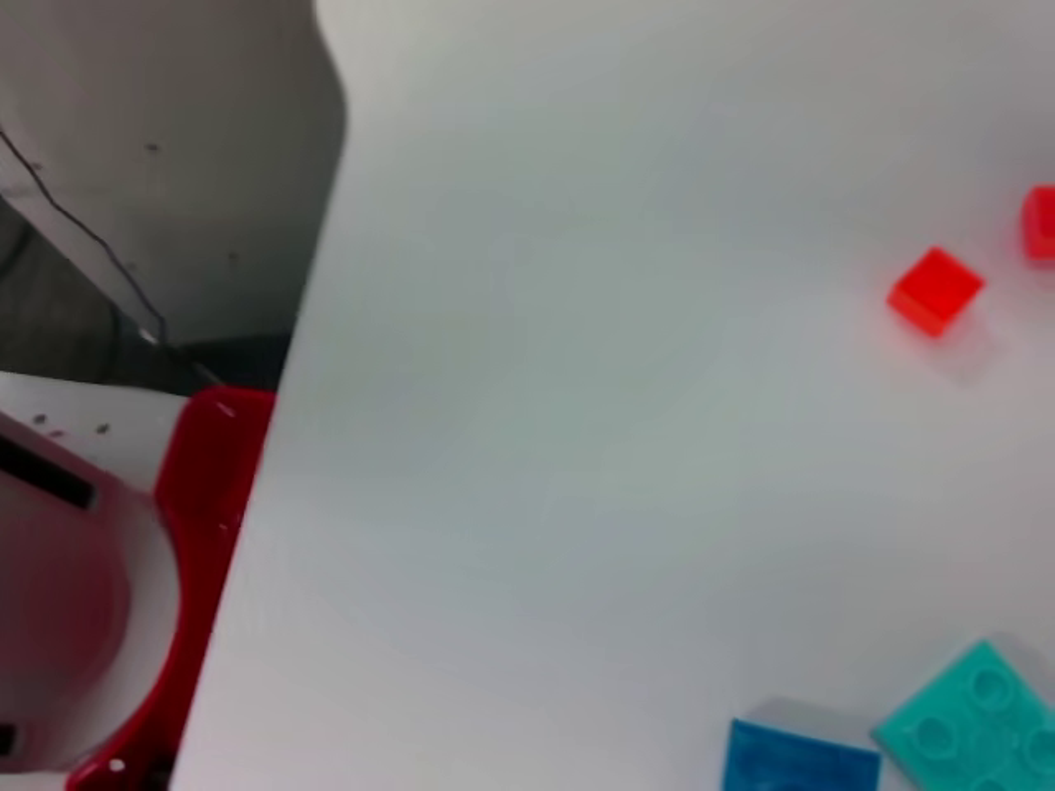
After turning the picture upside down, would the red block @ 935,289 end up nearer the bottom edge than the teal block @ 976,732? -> yes
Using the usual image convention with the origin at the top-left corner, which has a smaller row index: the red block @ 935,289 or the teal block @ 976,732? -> the red block
